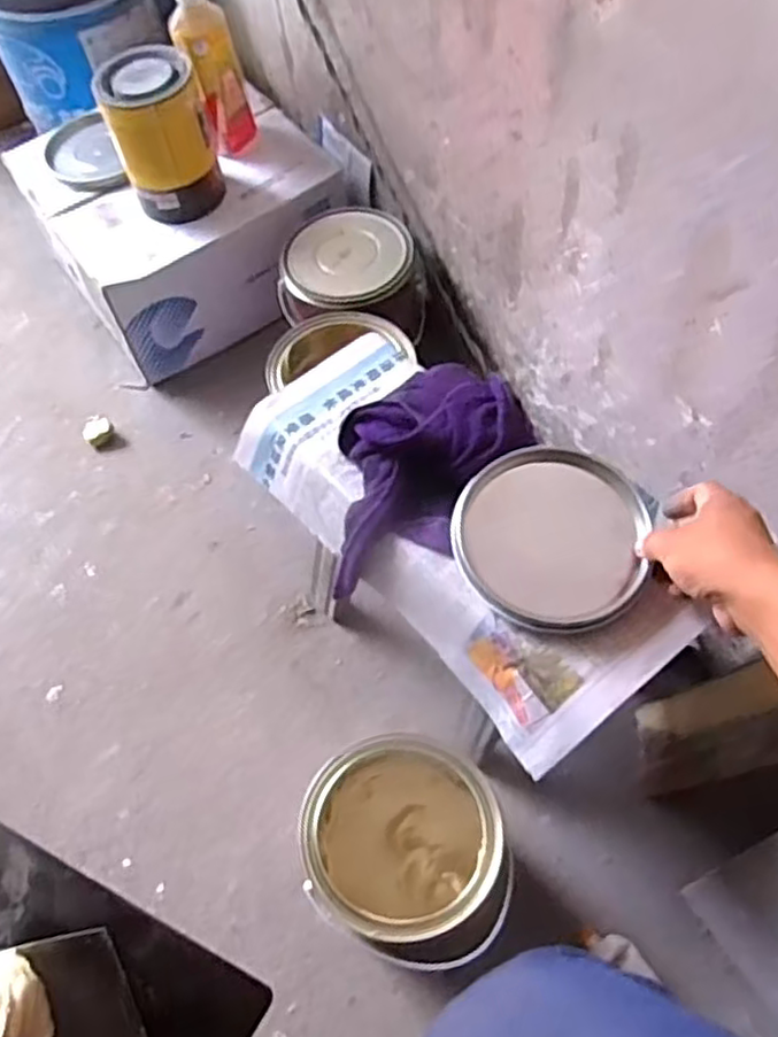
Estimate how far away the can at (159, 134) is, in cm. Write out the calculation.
Edges: (131, 49), (195, 221)
True size ≈ 21.4 cm
Size in the image = √((195 − 131)² + (221 − 49)²) = 184 px
Focal length ≈ 770 px
Distance = focal length × true size ÷ size in the image = 770 × 21.4 ÷ 184 = 89.6 cm
